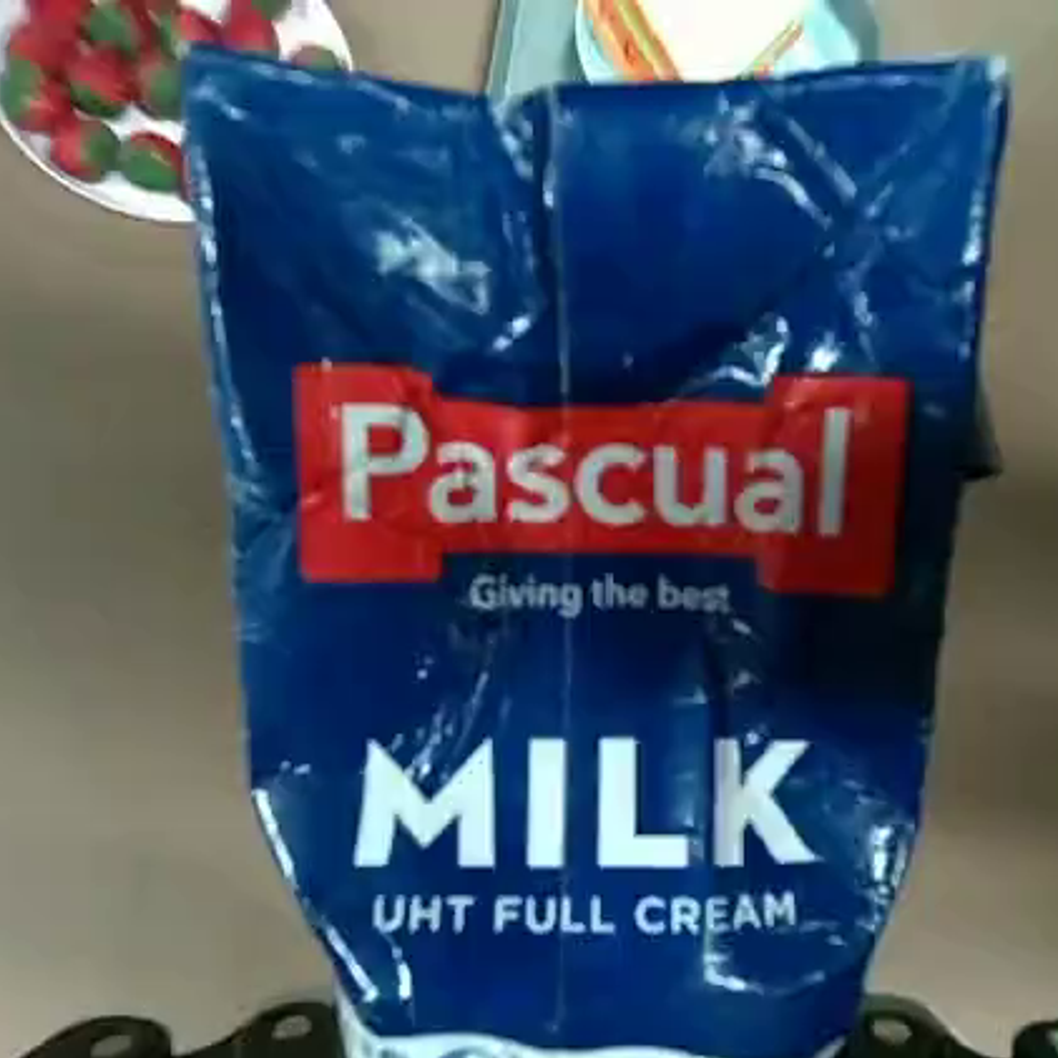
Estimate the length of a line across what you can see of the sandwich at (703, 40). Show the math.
True size ≈ 13.0 cm
Endpoints: (599, 40), (795, 40)
Size in the image = 795 − 599 = 196 px
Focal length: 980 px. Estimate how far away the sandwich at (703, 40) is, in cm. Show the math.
Depth = focal length × true size / size in the image = 980 × 13.0 / 196 = 65.0 cm
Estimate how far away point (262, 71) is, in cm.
6.9
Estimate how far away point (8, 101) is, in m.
0.503
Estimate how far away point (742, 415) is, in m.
0.073
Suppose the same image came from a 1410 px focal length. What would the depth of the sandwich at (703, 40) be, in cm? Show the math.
Depth = focal length × true size / size in the image = 1410 × 13.0 / 196 = 93.5 cm
